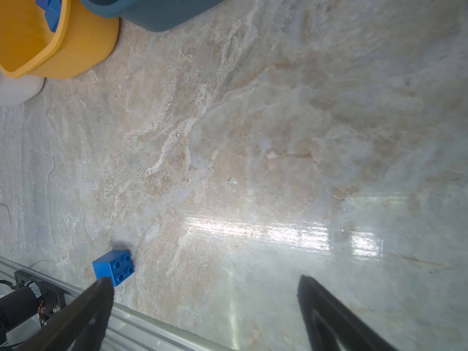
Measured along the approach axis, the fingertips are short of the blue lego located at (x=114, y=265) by 116 millimetres.
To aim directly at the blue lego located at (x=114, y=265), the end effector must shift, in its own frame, down.
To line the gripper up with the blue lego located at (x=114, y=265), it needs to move 115 millimetres to the left.
